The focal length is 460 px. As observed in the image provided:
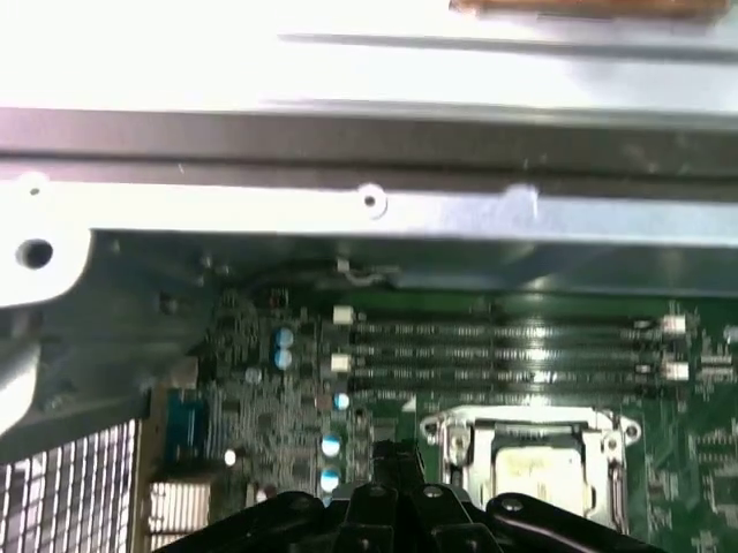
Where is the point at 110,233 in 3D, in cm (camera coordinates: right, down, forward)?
(-3.9, -0.7, 7.0)

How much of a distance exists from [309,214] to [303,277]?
12.7 centimetres

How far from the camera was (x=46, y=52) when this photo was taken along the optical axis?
0.249m

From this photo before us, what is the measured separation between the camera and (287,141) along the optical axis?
69 mm

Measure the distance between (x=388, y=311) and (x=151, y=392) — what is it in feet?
0.345

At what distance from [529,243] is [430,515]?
0.064m

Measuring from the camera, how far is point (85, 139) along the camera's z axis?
0.222 ft

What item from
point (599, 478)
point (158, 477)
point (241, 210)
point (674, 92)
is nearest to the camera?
point (241, 210)

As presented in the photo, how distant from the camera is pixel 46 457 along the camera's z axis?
0.396ft

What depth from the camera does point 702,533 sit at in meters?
0.206

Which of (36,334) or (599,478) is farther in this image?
(599,478)

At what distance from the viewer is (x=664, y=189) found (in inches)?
2.75

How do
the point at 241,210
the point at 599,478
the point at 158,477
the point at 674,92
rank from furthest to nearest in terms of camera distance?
the point at 674,92
the point at 599,478
the point at 158,477
the point at 241,210

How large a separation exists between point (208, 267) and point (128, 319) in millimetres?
45

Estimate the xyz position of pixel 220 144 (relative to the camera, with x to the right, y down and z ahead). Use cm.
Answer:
(-2.2, -2.0, 6.8)

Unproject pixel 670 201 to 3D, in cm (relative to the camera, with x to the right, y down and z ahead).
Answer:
(4.7, -1.2, 7.0)

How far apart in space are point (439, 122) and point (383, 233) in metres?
0.019

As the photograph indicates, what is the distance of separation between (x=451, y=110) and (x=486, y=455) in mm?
178

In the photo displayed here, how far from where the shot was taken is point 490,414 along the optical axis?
8.19 inches

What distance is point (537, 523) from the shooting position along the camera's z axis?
0.321ft

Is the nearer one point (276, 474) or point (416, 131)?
point (416, 131)

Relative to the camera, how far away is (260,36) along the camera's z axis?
0.252m

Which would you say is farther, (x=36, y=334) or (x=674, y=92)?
(x=674, y=92)
